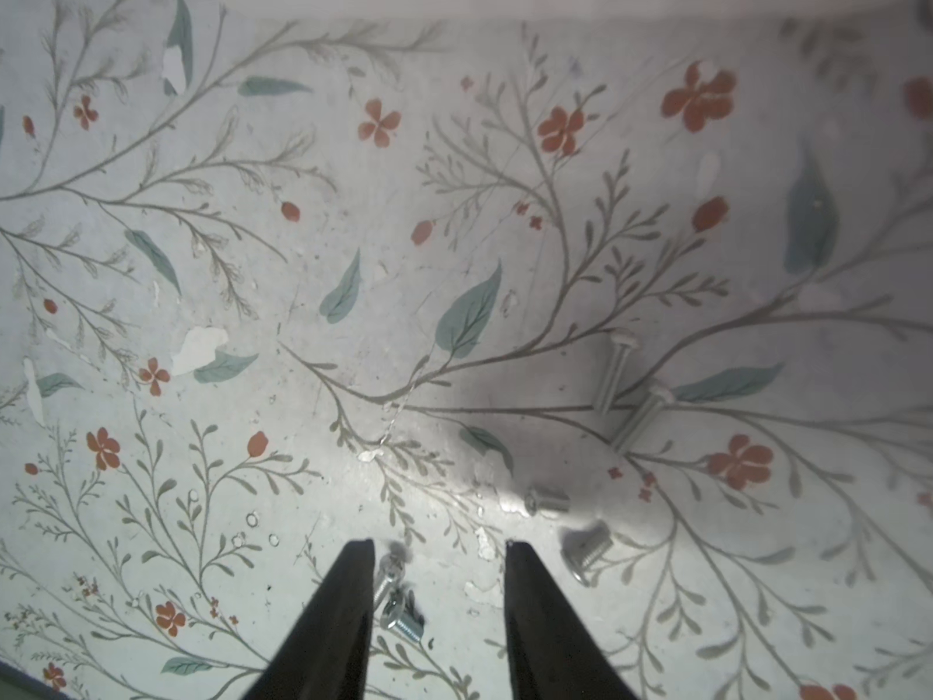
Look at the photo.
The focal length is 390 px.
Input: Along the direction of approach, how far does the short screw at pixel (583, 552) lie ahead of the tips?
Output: 2.5 cm forward.
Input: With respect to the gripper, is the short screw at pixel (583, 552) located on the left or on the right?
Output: Right for the short screw at pixel (583, 552).
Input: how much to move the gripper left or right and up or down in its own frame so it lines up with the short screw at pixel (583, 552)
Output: It's 4.8 cm right and 2.9 cm down.
